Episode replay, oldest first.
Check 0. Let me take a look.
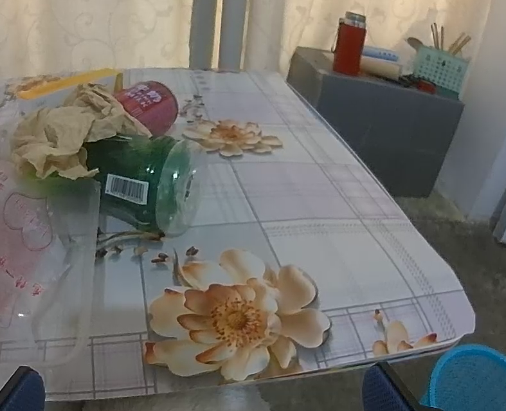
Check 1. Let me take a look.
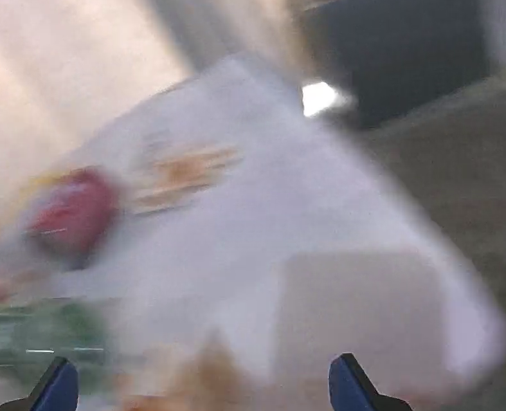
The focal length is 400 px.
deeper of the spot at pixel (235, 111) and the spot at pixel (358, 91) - The spot at pixel (358, 91)
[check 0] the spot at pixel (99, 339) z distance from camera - 20.8 centimeters
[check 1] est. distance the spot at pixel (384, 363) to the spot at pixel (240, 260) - 13.2 centimeters
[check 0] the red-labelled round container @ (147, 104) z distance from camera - 36.3 centimeters
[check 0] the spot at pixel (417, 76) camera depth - 116.2 centimeters
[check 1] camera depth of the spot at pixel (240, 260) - 28.5 centimeters
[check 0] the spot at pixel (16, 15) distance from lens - 93.6 centimeters
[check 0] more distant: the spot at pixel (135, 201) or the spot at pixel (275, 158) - The spot at pixel (275, 158)
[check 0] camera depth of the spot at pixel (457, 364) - 56.0 centimeters
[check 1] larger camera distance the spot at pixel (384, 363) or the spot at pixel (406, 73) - The spot at pixel (406, 73)
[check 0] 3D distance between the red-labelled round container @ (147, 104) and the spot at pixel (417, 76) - 107.0 centimeters
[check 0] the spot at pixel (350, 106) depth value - 110.4 centimeters
